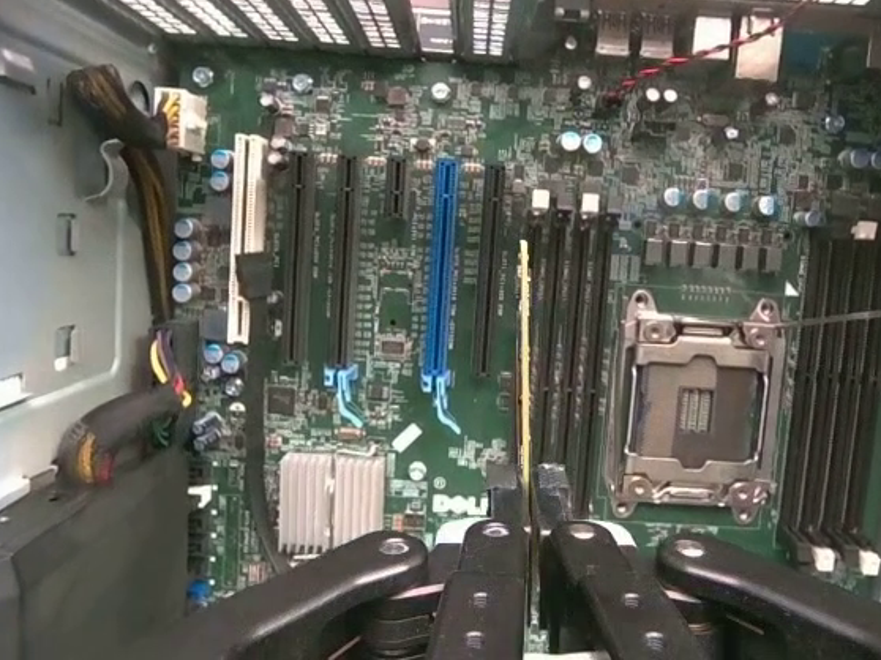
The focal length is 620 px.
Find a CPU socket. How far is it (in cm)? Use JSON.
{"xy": [695, 384], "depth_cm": 27.0}
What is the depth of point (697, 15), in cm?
23.4
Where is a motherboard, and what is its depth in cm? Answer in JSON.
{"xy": [687, 210], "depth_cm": 26.6}
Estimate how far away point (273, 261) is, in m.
0.265
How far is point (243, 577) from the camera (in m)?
0.277
